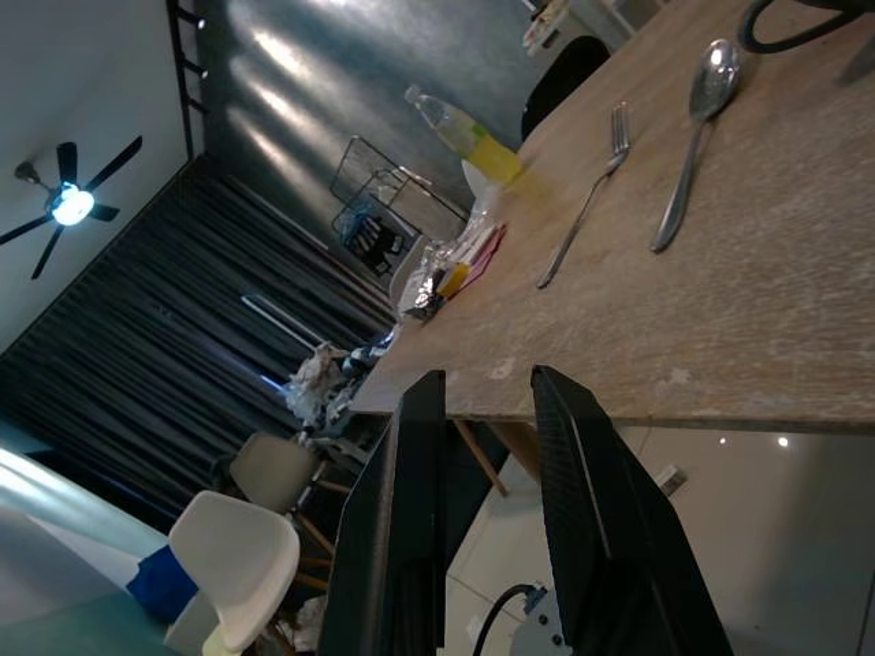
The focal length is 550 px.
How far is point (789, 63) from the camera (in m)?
0.323
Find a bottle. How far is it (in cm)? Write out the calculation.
Location: (460, 130)
Opposite edges: (450, 148), (473, 121)
Size in pixels = sqrt((473 - 450)^2 + (148 - 121)^2) = 35 px
True size: about 5.6 cm
Distance from the camera = focal length * true size / size in pixels = 550 * 5.6 / 35 = 88.0 cm
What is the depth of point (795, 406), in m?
0.174
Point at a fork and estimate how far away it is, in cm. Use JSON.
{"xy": [617, 157], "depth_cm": 50.7}
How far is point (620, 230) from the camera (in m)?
0.392
